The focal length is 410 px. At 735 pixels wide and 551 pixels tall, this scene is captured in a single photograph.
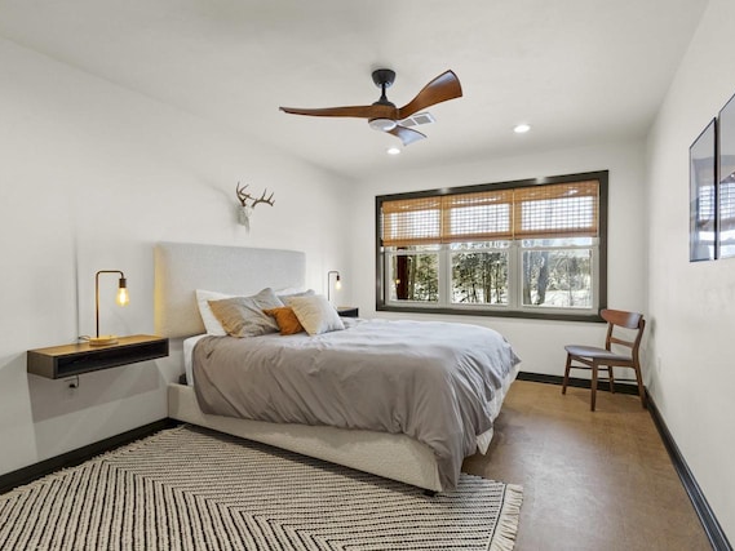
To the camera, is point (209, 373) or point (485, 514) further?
point (209, 373)

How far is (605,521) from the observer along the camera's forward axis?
6.40 ft

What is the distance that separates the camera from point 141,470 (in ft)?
8.33

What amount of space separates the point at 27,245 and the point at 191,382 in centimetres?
137

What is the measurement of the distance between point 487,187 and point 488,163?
29cm

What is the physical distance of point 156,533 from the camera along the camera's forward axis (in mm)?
1926

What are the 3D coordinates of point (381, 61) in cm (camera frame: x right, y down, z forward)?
(9, -136, 257)

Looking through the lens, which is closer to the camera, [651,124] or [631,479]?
[631,479]

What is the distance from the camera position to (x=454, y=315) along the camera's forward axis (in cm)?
503

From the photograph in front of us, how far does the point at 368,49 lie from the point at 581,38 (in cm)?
124

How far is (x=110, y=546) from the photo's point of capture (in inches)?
72.8

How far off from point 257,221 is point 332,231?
1366 mm

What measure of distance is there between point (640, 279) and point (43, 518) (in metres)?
4.96

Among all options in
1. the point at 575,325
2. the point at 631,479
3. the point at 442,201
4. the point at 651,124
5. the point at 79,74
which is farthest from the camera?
the point at 442,201

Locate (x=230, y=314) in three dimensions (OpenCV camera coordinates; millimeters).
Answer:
(-1068, 303, 3199)

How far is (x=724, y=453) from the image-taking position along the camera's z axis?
68.1 inches

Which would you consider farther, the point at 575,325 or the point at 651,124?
the point at 575,325

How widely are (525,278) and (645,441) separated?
7.14 feet

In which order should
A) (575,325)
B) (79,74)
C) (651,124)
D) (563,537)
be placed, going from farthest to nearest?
(575,325) > (651,124) > (79,74) > (563,537)

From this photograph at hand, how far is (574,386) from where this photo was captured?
4253 millimetres

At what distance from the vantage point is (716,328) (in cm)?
185

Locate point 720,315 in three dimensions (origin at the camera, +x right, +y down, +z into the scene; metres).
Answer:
(1.60, 0.18, 1.80)

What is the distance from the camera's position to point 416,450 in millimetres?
2171
